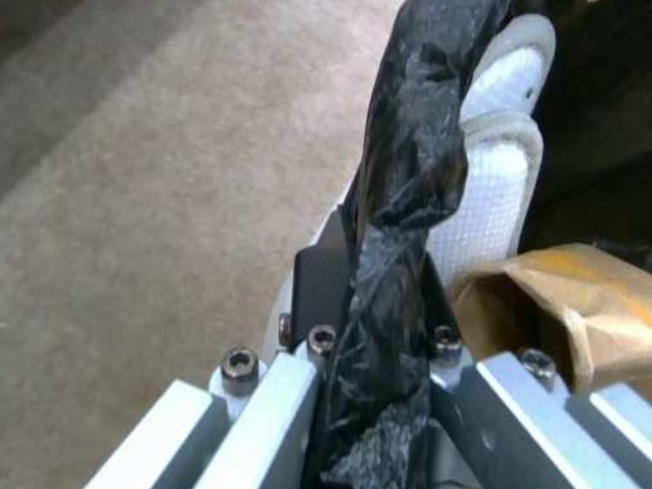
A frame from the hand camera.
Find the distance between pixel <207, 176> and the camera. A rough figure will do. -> 0.54 m.
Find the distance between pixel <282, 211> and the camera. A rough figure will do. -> 0.55 m.
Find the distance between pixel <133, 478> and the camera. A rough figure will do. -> 0.07 m.
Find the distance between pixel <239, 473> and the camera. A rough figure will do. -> 0.07 m.
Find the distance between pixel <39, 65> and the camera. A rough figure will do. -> 0.54 m.
